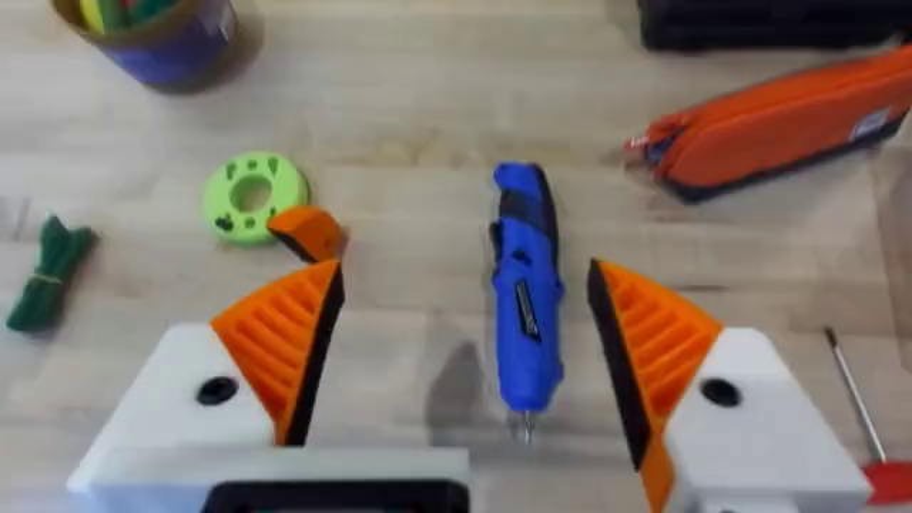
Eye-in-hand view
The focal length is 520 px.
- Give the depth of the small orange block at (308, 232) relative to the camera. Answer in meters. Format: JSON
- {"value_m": 0.393}
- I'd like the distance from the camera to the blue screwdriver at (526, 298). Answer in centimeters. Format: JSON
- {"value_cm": 38.7}
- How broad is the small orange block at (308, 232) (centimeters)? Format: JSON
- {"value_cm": 4.1}
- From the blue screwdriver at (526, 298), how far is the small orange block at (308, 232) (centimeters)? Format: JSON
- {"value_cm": 17.1}
